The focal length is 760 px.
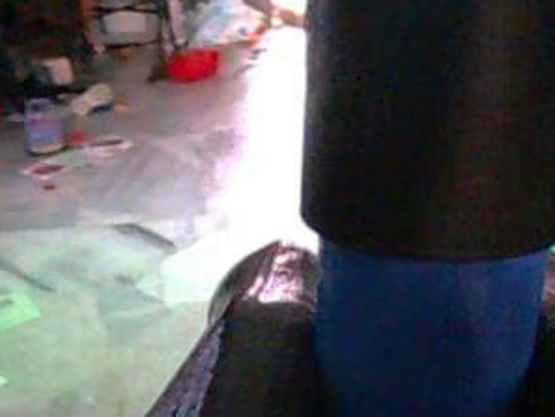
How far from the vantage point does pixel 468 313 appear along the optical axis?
6.2 centimetres

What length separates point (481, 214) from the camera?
6.1 centimetres

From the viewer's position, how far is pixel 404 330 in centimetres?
6.2

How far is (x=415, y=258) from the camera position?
0.062 metres

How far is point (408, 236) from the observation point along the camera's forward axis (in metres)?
0.062

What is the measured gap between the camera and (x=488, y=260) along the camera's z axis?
0.061 m

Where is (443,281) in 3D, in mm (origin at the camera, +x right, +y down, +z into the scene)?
(14, 6, 61)

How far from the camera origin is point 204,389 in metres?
0.068

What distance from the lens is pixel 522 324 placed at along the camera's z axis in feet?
0.212

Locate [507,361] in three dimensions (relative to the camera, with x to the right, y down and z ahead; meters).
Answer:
(0.020, 0.013, 0.065)

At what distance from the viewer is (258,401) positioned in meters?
0.063
